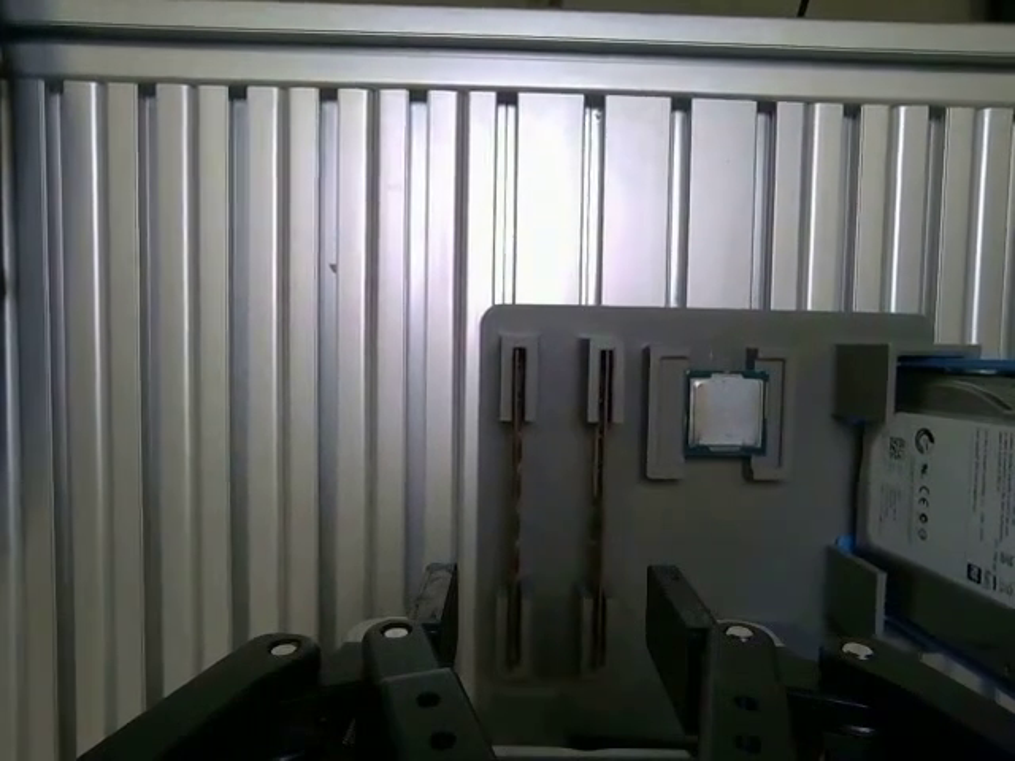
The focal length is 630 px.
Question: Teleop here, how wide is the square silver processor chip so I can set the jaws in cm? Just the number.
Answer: 3.3

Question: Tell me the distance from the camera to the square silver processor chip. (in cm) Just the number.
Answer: 26.8

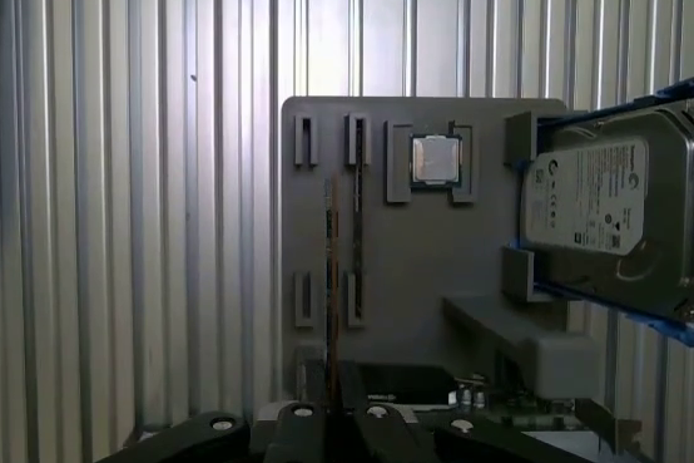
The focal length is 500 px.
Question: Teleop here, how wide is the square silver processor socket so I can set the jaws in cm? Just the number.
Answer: 3.4

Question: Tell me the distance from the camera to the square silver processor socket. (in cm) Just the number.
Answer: 34.1

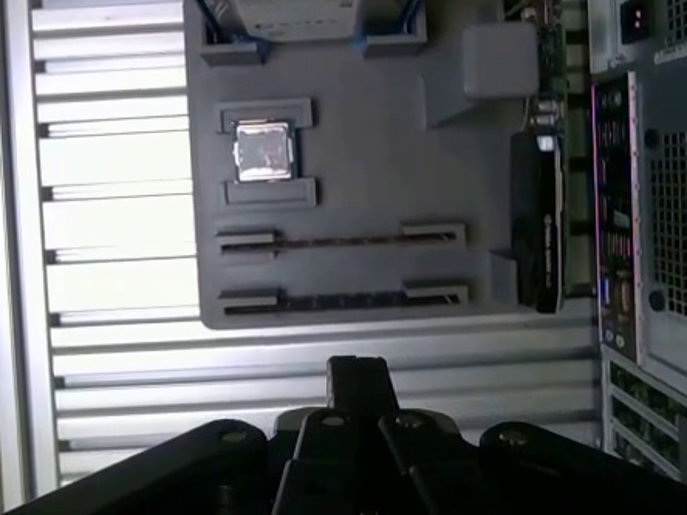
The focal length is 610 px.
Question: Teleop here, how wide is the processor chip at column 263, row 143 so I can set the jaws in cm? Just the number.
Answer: 3.4

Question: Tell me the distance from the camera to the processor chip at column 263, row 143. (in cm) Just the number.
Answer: 35.9

